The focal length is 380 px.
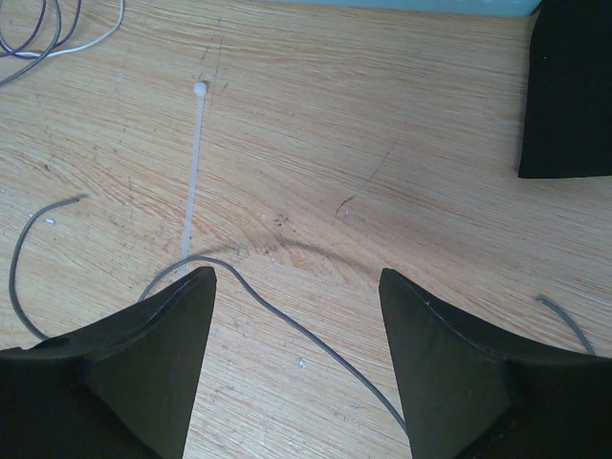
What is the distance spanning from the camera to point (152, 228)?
264mm

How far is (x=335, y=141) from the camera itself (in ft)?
0.800

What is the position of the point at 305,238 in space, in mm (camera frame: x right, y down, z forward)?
(-2, 4, 243)

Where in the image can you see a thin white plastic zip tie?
[194,172]

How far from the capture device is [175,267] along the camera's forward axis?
25.8cm

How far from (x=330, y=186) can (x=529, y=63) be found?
14.1 cm

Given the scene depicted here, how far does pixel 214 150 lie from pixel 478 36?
0.185m

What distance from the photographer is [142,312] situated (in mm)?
96

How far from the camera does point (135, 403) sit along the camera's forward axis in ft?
0.273

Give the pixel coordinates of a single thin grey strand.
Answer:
(288, 320)

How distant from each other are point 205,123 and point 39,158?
13.7 cm

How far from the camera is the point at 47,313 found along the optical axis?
27.5 centimetres

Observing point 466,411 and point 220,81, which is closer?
point 466,411

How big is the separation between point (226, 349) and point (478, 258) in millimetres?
169

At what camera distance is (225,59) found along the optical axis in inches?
10.32

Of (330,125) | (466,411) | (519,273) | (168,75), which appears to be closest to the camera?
(466,411)

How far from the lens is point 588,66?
0.197 metres

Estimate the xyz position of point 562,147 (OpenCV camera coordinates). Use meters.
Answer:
(0.140, -0.046, 0.204)

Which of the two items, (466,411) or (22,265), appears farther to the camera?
(22,265)
